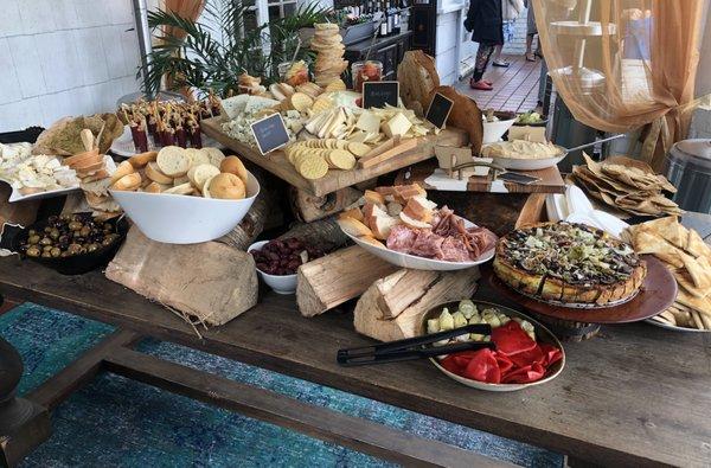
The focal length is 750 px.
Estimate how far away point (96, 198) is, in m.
1.543
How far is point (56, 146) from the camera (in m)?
1.747
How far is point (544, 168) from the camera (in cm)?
157.8
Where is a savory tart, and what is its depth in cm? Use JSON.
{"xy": [569, 264], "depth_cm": 122.8}
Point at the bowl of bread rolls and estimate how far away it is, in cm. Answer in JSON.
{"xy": [184, 193], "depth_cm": 135.1}
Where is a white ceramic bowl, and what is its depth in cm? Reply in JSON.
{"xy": [185, 215], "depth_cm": 132.4}
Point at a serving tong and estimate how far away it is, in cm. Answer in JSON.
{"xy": [414, 347], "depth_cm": 121.4}
